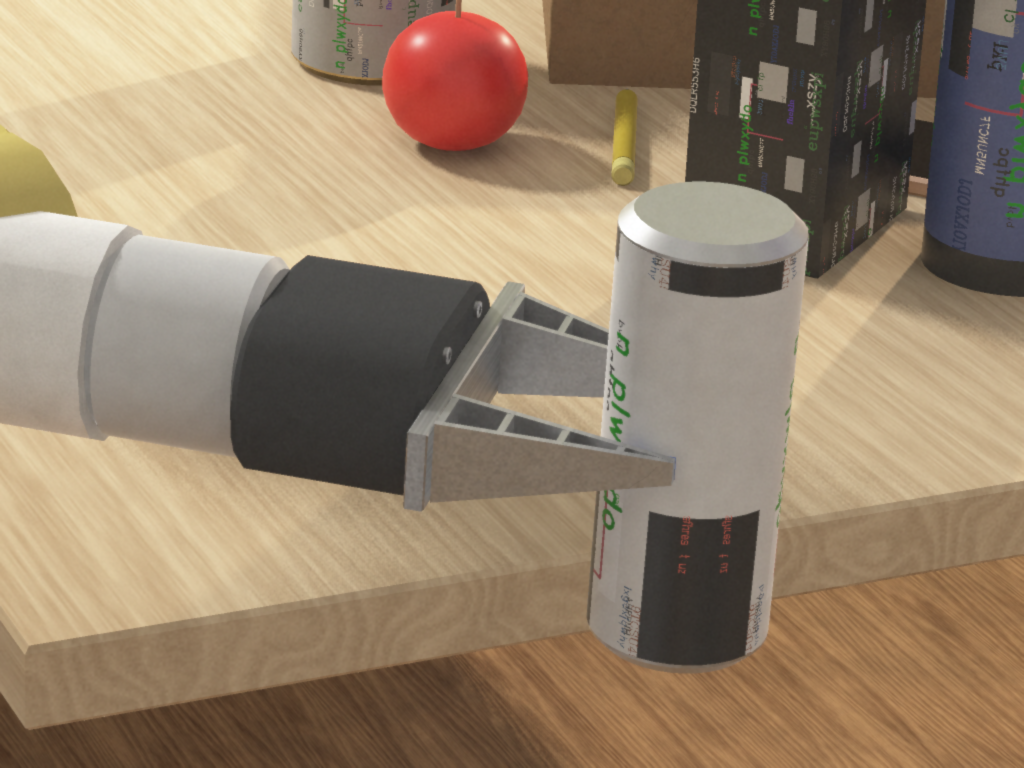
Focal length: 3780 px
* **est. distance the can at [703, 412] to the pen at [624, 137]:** 0.57 m
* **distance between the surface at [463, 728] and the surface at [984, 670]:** 0.39 m
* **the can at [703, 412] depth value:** 1.04 m
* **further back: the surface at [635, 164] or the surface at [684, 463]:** the surface at [635, 164]
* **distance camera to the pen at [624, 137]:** 1.60 m
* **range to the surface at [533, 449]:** 1.05 m
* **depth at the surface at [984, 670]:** 2.69 m
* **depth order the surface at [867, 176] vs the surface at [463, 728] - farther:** the surface at [463, 728]
